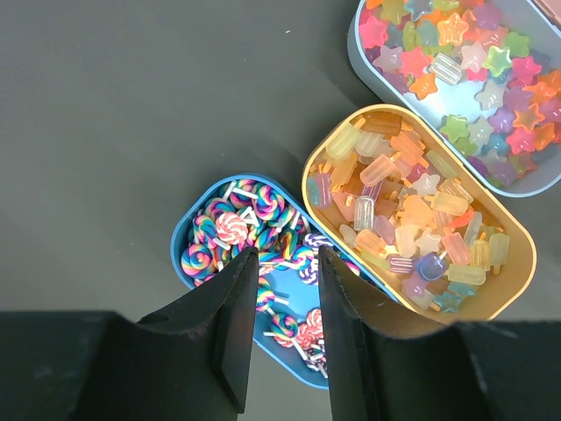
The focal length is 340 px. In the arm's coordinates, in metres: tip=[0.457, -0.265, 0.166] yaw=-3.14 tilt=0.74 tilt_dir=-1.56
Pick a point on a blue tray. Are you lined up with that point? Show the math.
Blue tray: at (287, 284)
Spot straight below the gripper: (290, 216)
Error right in the picture ≈ -0.003 m
Error up in the picture ≈ -0.064 m
Picture right, in the arm's axes = (cos(yaw), sin(yaw)) = (cos(-3.14), sin(-3.14)) = (-1.000, -0.002)
Picture up, in the arm's axes = (-sin(yaw), cos(yaw)) = (0.002, -1.000)
Move = error right × picture right + error up × picture up = -0.003 × (-1.000, -0.002) + (-0.064) × (0.002, -1.000) = (0.003, 0.064) m
New position = tip + move = (0.457, -0.265) + (0.003, 0.064) = (0.460, -0.201) m
Distance to move = √(0.003² + 0.064²) = 0.064 m
Lined up (within 0.02 m)? 0.064 ≥ 0.02, so no
